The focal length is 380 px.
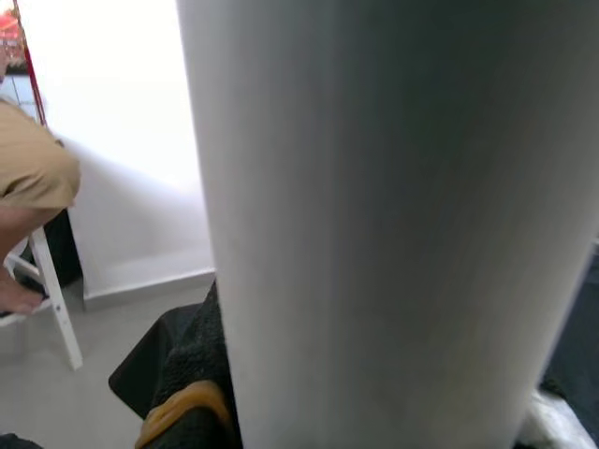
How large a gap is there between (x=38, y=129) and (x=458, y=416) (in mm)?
1071

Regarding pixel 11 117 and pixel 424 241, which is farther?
pixel 11 117

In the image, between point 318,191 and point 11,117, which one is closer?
point 318,191

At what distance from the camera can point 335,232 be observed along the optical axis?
0.049m

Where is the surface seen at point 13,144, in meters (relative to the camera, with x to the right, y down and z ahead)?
(-0.630, -0.173, 0.816)

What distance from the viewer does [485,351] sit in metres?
0.056

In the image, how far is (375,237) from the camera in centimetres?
4.8

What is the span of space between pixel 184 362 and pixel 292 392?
0.020 m

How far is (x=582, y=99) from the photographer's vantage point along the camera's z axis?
43 millimetres

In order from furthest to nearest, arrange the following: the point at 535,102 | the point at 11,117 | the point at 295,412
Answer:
the point at 11,117
the point at 295,412
the point at 535,102

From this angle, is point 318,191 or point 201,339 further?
point 201,339

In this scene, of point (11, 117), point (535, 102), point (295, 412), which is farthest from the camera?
point (11, 117)

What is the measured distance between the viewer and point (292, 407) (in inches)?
2.48

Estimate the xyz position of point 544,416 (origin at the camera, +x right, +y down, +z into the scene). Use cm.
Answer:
(4.2, 3.3, 6.5)

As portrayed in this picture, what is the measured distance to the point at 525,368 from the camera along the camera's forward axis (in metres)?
0.061

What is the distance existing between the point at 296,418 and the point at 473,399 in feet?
0.095

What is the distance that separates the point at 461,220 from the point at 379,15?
25mm

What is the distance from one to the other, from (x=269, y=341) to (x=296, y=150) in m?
0.031

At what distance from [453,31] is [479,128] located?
0.42 inches

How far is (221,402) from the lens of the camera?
6.4 centimetres

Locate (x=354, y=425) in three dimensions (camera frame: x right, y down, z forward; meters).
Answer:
(0.008, 0.033, 0.061)

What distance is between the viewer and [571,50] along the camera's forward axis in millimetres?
41

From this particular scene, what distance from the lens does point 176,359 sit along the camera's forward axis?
0.222ft
